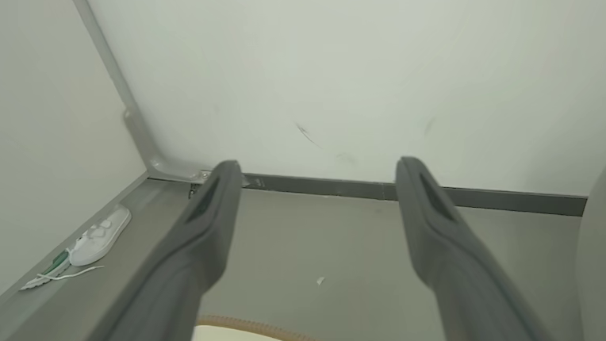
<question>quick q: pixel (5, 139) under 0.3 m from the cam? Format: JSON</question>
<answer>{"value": false}</answer>
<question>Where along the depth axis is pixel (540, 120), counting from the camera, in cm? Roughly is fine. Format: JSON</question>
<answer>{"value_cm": 60}</answer>
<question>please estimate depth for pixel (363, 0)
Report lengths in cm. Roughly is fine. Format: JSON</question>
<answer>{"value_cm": 59}</answer>
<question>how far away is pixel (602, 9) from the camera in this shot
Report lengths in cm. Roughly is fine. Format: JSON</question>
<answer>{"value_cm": 49}</answer>
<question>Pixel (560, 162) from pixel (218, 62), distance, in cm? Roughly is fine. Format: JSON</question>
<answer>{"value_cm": 64}</answer>
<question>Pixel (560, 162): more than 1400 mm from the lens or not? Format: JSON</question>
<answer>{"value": false}</answer>
